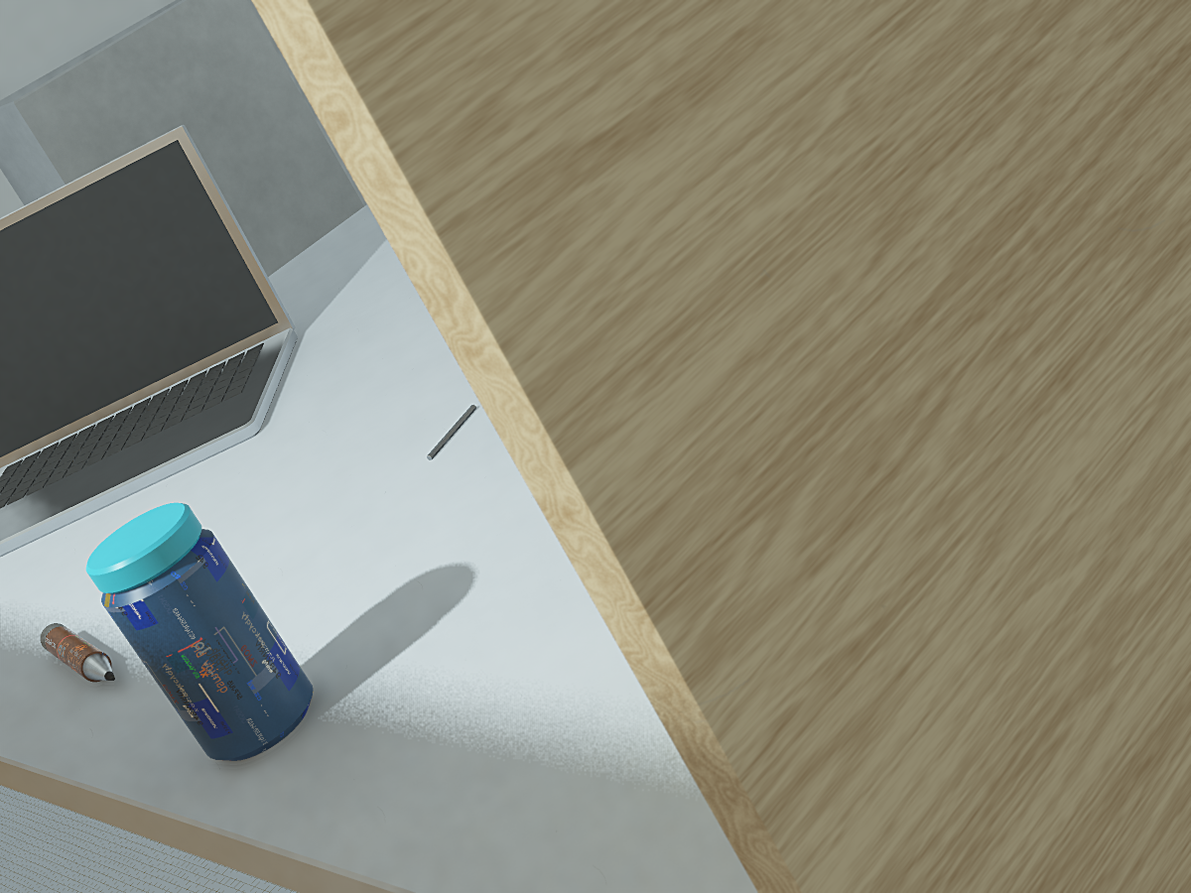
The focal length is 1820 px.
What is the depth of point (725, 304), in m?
0.481
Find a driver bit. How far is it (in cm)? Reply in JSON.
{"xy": [451, 432], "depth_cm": 118.5}
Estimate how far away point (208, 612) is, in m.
0.887
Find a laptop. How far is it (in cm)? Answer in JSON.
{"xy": [127, 336], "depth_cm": 158.2}
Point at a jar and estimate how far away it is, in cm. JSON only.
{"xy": [200, 632], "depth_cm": 88.7}
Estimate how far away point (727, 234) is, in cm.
48.2
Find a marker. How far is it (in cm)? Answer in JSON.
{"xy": [76, 653], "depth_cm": 111.1}
